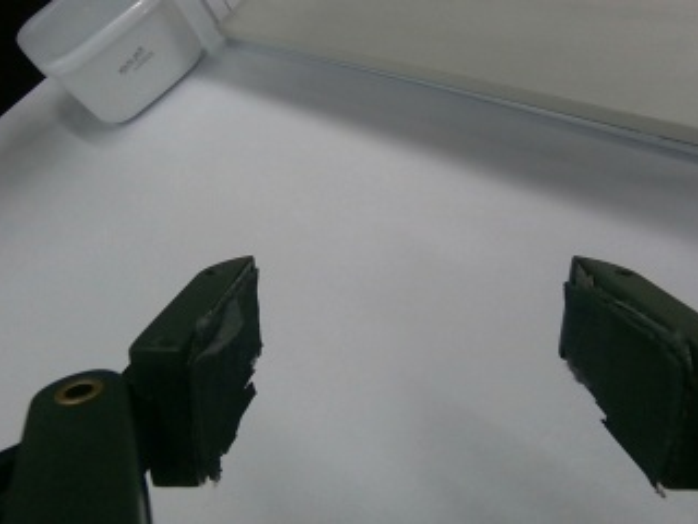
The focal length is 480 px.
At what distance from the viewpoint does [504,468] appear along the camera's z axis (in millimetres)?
167

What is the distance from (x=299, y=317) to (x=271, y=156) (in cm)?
11.9

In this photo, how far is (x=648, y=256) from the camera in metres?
0.18

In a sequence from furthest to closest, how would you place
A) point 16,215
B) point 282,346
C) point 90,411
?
point 16,215, point 282,346, point 90,411

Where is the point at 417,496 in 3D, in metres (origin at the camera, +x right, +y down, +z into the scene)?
(0.025, 0.086, 0.173)

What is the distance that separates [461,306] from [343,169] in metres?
0.11

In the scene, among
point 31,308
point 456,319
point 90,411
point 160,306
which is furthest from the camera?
point 31,308

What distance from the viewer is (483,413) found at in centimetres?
17.9

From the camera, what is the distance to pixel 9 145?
0.44 metres

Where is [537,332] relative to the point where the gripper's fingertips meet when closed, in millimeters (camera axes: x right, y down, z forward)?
(62, 22, 74)

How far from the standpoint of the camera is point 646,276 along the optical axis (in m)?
0.18

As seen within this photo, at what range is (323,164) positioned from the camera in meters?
0.28

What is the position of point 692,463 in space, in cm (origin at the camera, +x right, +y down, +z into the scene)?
(5.1, 3.0, 6.8)

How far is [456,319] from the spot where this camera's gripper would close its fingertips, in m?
0.10

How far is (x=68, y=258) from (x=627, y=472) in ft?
1.09

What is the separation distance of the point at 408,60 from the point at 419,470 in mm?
222

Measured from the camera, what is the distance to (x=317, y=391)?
209 mm

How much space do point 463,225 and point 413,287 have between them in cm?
3.9

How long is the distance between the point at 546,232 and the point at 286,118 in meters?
0.19

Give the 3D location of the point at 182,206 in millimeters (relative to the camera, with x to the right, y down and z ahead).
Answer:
(-106, -36, 308)

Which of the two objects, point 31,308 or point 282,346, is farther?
point 31,308

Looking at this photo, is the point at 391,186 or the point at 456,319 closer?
the point at 456,319

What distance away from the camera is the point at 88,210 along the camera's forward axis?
342mm

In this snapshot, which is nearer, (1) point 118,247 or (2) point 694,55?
(2) point 694,55

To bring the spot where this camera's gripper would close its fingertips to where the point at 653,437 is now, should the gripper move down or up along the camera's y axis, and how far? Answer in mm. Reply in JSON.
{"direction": "down", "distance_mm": 21}

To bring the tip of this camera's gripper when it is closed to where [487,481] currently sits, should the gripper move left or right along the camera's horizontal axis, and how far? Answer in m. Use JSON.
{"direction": "right", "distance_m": 0.036}

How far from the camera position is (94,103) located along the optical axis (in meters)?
0.37
